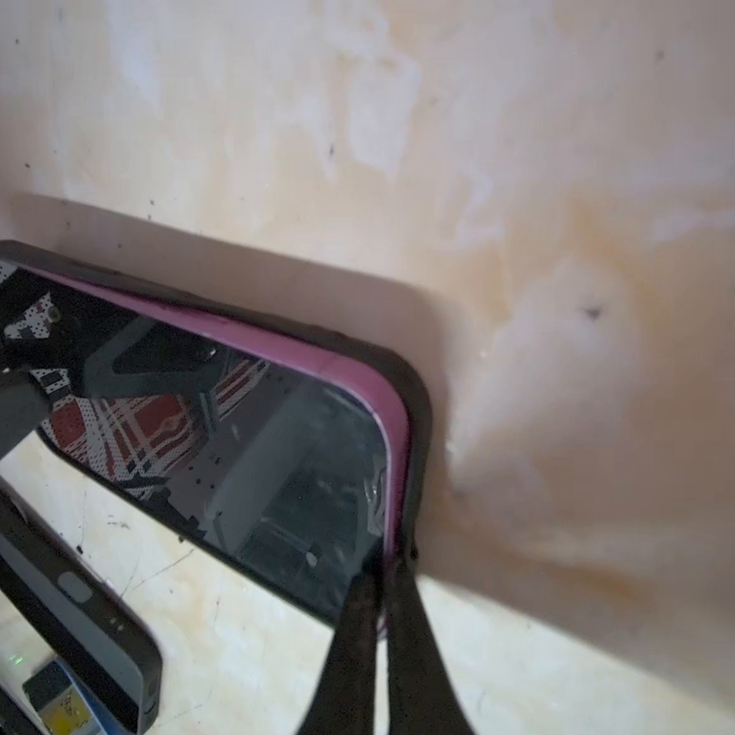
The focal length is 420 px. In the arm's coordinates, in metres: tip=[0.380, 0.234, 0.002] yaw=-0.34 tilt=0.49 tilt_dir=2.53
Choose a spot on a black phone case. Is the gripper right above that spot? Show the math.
Black phone case: pixel (12, 251)
Going straight down, the gripper lands at: (394, 578)
Gap right in the image ≈ -0.112 m
Gap up in the image ≈ 0.068 m
Image right, in the arm's axes = (cos(yaw), sin(yaw)) = (cos(-0.34), sin(-0.34)) = (0.943, -0.333)
Image up, in the arm's axes = (-sin(yaw), cos(yaw)) = (0.333, 0.943)
Move = gap right · image right + gap up · image up = -0.112 · (0.943, -0.333) + 0.068 · (0.333, 0.943) = (-0.083, 0.101) m
Target = tip + move = (0.380, 0.234) + (-0.083, 0.101) = (0.297, 0.335) m
Length of the move = √((-0.083)² + 0.101²) = 0.131 m
Lined up (within 0.02 m)? 0.131 ≥ 0.02, so no
